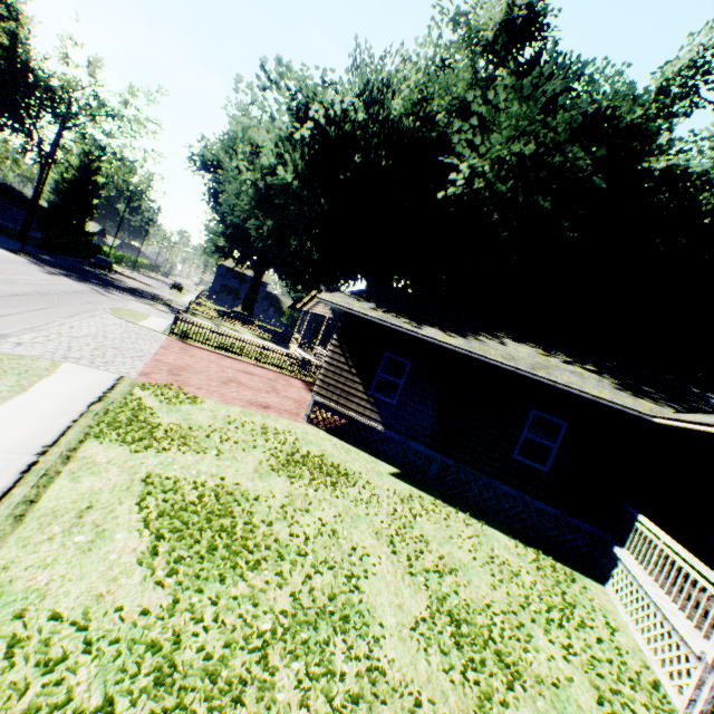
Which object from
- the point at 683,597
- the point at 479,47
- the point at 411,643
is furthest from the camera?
the point at 479,47

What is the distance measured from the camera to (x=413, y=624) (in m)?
5.23

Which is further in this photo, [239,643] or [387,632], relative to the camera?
[387,632]

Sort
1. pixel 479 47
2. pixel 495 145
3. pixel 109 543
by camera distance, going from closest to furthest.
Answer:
pixel 109 543 → pixel 495 145 → pixel 479 47

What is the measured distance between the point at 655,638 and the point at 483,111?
15.7 meters

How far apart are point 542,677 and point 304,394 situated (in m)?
14.5

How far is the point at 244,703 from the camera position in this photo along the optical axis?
3.34 meters

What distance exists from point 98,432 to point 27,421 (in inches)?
43.2

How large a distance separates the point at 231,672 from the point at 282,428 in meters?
8.20

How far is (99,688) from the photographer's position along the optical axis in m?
3.04

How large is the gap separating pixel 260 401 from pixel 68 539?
31.3ft

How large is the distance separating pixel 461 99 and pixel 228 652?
71.3ft

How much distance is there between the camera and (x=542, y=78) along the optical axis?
10.5m

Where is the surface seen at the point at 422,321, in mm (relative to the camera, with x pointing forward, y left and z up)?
(12391, -2265, 1220)

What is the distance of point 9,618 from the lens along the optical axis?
130 inches

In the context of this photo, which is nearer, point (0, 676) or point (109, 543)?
point (0, 676)

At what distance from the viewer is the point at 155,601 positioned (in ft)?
13.2

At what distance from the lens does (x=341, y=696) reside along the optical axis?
12.3 feet

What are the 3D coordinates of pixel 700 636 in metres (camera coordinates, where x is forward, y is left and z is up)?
(5.75, -5.53, -4.50)

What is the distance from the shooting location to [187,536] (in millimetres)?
5105

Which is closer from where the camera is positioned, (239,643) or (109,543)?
(239,643)

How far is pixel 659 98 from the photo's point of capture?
1678 centimetres

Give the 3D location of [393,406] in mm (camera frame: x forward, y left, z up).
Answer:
(12367, -1256, -1720)
